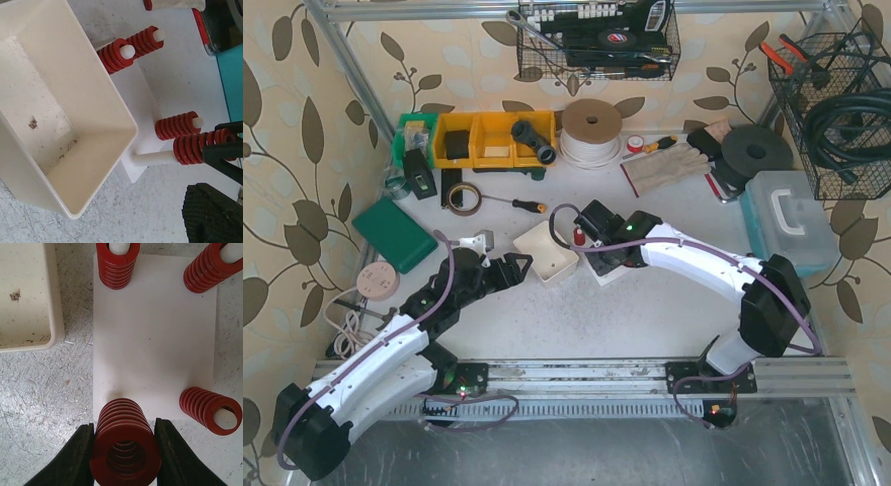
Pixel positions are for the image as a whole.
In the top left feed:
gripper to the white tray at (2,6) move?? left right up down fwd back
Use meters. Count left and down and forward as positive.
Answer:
[0.058, -0.055, 0.111]
